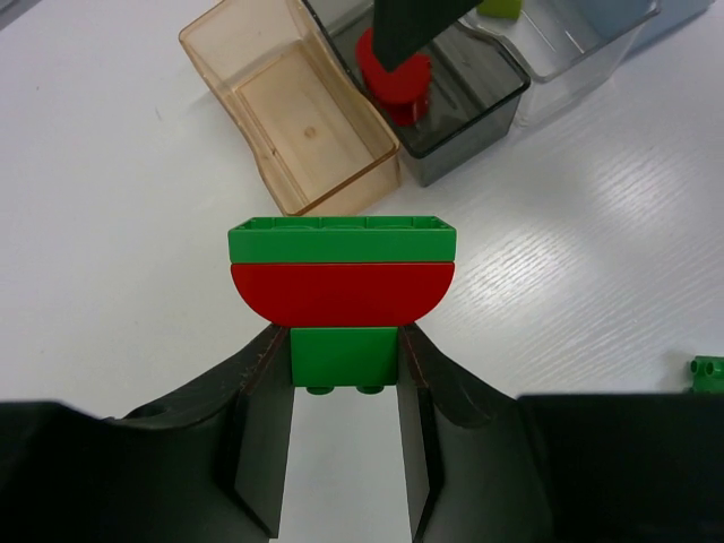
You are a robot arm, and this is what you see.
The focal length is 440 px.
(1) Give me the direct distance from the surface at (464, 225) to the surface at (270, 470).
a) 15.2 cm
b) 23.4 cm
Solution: b)
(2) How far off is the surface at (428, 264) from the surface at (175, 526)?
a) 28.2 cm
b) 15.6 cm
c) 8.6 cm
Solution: c)
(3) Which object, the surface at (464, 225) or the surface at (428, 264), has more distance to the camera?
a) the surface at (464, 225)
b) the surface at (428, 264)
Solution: a)
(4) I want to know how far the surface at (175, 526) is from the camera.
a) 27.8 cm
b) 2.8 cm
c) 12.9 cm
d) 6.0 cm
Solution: d)
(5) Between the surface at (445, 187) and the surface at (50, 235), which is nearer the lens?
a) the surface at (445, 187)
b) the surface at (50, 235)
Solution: a)
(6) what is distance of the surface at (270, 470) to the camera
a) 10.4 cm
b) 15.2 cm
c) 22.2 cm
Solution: a)
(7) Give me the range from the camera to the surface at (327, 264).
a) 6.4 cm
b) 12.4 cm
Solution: b)
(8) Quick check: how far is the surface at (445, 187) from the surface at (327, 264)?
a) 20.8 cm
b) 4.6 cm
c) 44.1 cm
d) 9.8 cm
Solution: a)
